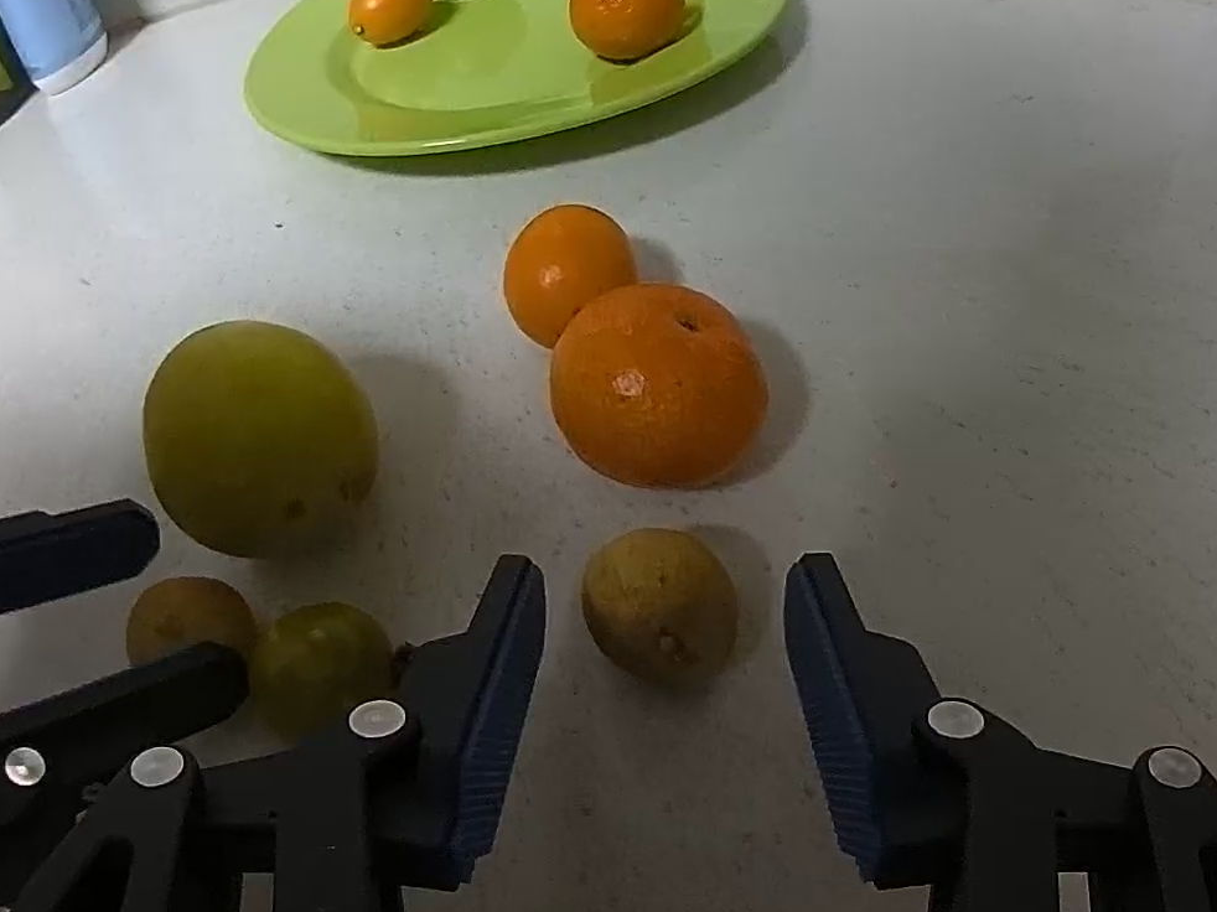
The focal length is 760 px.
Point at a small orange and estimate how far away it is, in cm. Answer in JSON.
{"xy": [574, 252], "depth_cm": 16.7}
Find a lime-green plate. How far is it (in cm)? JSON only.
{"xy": [498, 67], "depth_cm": 26.8}
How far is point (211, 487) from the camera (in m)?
0.12
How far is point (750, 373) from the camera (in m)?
0.14
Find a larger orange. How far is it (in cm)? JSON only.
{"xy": [656, 381], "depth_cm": 13.6}
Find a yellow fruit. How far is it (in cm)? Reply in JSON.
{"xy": [257, 425], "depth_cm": 12.4}
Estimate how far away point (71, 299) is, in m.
0.22
